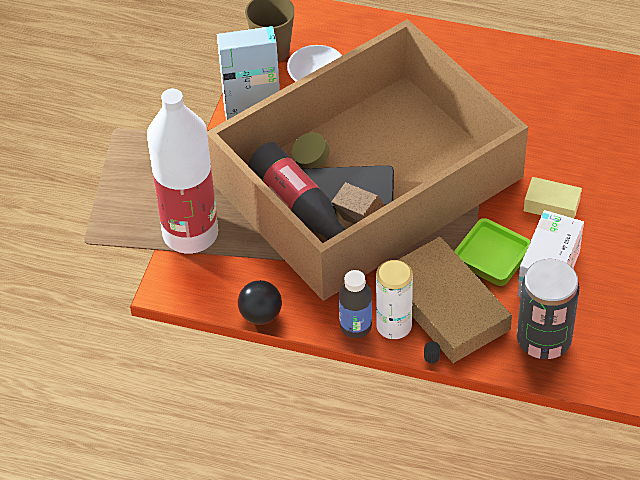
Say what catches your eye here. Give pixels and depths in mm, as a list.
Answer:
- jar [547,308]: 2529 mm
- ball [259,302]: 2636 mm

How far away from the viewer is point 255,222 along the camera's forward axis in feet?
9.121

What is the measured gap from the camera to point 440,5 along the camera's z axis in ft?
14.406

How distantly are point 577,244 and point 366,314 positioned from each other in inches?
13.58

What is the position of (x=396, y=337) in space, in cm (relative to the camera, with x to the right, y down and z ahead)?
(11.4, 14.5, 265.2)

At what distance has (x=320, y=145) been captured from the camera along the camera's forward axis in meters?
2.838

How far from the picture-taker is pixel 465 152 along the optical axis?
9.442ft

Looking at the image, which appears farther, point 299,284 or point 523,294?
point 299,284

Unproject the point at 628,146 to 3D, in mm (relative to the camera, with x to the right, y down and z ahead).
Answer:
(500, -151, 2884)

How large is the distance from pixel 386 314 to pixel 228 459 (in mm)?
1083

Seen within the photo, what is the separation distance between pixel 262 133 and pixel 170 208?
23.4cm

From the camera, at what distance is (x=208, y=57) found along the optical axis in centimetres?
430.3

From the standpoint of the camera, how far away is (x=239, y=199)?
278.8 centimetres

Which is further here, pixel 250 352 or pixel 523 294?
pixel 250 352

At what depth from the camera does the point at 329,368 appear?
373.2 centimetres

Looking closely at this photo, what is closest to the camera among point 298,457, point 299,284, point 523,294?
point 523,294

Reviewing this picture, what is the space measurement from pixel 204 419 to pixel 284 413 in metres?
0.165

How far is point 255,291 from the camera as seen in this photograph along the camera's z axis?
8.664 feet
